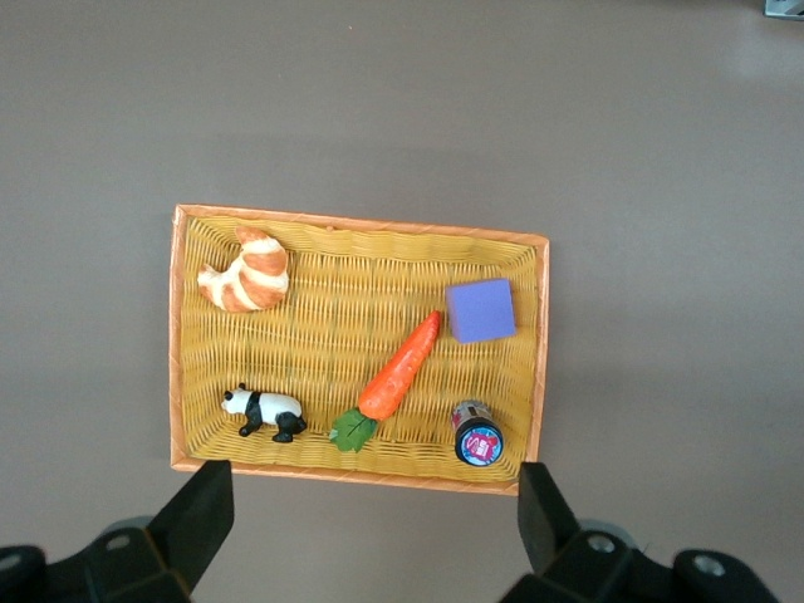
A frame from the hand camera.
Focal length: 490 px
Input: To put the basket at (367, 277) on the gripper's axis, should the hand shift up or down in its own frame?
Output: up
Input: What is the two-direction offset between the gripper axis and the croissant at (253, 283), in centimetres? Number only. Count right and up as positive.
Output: -15, 6
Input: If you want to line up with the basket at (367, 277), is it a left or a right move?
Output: left
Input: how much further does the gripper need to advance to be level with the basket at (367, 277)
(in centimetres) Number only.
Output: 41
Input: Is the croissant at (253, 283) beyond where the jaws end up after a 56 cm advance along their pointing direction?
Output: No
